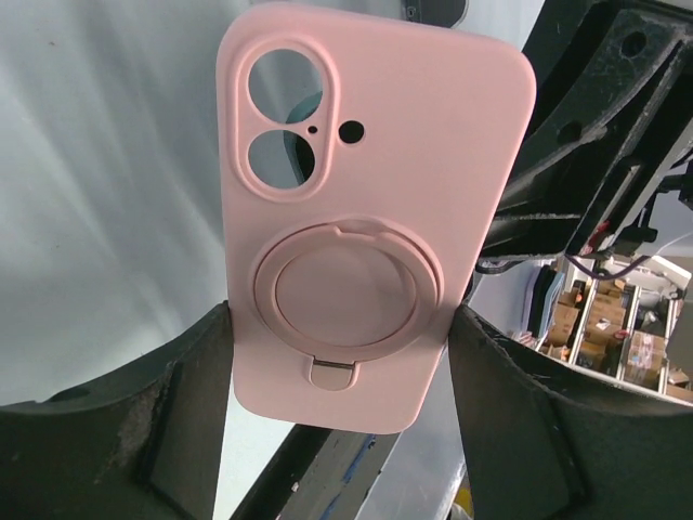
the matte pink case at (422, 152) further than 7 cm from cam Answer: Yes.
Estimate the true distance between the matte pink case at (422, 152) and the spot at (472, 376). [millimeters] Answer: It's about 63 mm.
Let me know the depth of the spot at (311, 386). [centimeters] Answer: 15.3 cm, roughly.
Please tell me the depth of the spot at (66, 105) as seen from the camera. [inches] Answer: I'd say 4.4 in.
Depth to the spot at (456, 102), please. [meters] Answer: About 0.098 m.
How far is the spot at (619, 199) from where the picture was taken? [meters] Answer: Estimated at 0.184 m.
